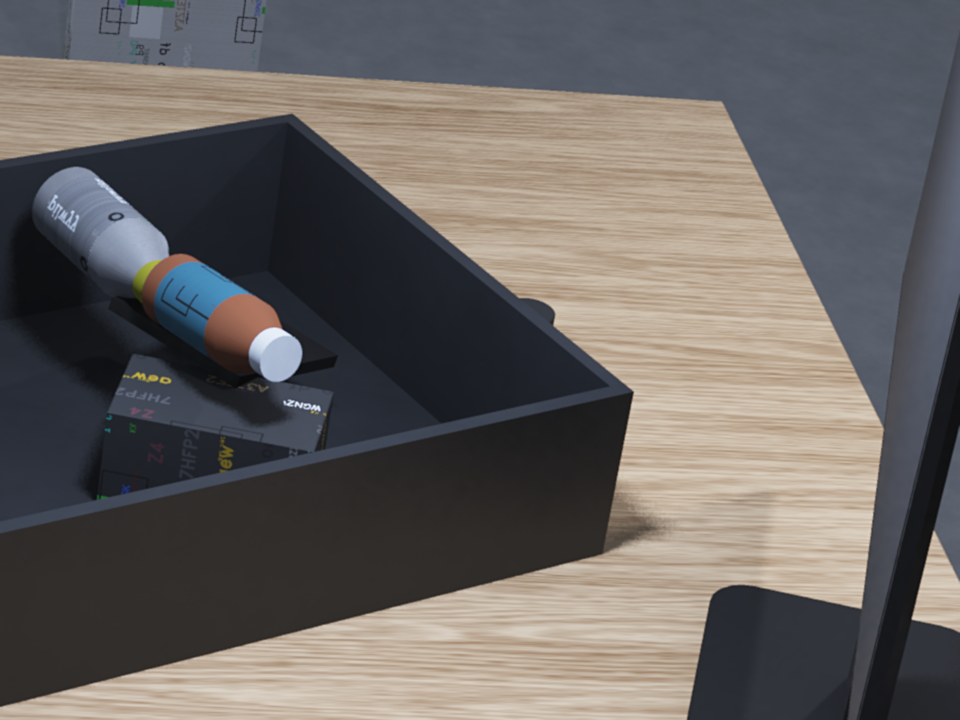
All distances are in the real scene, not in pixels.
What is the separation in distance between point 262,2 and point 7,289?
2.30 metres

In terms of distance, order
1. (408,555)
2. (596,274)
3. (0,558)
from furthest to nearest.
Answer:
(596,274) → (408,555) → (0,558)

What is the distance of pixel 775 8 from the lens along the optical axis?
17.378ft

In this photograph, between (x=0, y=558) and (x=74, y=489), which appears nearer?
(x=0, y=558)

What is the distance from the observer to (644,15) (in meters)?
5.20

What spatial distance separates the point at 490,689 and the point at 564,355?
240 mm

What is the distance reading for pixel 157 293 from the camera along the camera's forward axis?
225.8 cm

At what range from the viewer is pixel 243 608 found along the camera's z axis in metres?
2.12

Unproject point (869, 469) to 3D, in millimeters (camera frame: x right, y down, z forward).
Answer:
(262, 74, 2430)

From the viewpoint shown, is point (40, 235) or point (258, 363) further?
point (40, 235)

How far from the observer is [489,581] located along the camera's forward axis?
223.6 cm

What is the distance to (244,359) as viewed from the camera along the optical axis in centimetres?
220.1

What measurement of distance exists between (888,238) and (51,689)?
2.76m

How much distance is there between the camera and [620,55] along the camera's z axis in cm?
506.7

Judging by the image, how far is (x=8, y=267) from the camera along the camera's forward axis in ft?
7.89

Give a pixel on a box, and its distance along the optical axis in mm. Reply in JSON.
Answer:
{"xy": [202, 425], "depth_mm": 2214}

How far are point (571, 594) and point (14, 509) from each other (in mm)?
348

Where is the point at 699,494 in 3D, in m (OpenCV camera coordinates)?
(0.144, 0.088, 2.368)
